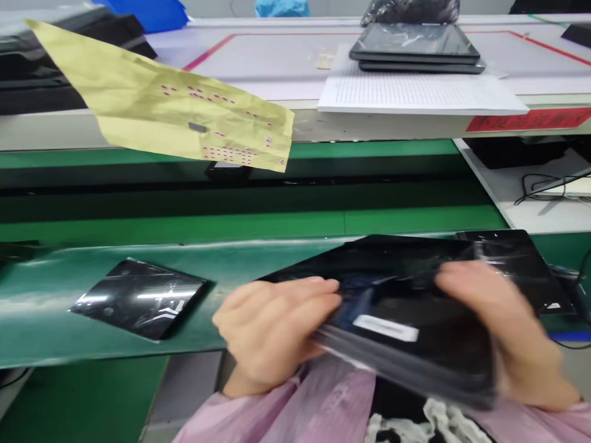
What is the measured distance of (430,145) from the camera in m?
0.724

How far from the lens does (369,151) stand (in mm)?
724

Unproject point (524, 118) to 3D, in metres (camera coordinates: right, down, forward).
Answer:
(0.259, -0.161, 0.162)

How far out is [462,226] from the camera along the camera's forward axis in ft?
1.669

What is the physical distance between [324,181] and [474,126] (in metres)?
0.582

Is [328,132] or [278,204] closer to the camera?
[328,132]

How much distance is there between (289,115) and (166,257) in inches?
26.53

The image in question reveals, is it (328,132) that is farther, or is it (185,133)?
(185,133)

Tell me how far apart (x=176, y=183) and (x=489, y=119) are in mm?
1043

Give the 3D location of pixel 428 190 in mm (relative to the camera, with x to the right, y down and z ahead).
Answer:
(506, -162, 651)

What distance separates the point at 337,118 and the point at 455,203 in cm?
69.8

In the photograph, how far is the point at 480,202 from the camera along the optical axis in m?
0.593

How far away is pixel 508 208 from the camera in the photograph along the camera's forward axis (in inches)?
19.40

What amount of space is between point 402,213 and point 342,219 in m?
0.219

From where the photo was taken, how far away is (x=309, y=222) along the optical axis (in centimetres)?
70.1

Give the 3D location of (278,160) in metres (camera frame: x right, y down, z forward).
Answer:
(-0.021, -0.110, 0.288)

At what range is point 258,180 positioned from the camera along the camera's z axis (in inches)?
32.97

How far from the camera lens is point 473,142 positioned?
0.637 metres

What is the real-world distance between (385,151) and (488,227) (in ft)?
1.738

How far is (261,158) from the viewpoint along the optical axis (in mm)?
290
